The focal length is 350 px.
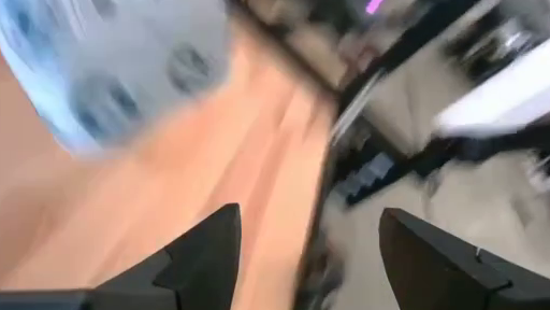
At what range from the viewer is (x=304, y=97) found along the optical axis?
2.258 ft

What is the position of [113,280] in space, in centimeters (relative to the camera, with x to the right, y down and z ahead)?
(-2.9, 2.3, 6.3)

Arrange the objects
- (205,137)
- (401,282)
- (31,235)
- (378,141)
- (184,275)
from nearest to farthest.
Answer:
1. (184,275)
2. (401,282)
3. (31,235)
4. (205,137)
5. (378,141)

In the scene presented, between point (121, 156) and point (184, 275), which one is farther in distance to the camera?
point (121, 156)

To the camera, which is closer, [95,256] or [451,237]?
[451,237]

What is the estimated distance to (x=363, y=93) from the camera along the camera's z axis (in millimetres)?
701

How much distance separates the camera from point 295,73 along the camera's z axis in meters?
0.72

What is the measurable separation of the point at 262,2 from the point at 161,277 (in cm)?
75.9

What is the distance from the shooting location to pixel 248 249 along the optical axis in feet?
1.29

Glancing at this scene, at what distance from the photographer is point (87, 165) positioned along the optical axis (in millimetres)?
324

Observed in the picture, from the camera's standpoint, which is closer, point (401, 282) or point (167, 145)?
point (401, 282)

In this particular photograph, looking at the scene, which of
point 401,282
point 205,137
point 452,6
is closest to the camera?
point 401,282

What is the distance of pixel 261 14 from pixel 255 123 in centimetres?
30.1

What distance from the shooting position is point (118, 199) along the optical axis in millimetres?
326

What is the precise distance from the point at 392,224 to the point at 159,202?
0.30 metres

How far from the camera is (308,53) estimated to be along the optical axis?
2.515 ft

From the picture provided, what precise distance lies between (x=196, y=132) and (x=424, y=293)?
39.0 centimetres

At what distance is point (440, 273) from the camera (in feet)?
0.23

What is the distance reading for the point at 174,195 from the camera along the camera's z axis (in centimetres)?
36.9

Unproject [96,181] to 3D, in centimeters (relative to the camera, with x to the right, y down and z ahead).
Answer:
(-16.5, 2.4, 32.1)

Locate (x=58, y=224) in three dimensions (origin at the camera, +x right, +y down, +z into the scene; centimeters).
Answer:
(-17.6, 5.7, 28.3)

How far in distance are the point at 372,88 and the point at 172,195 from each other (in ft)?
1.60
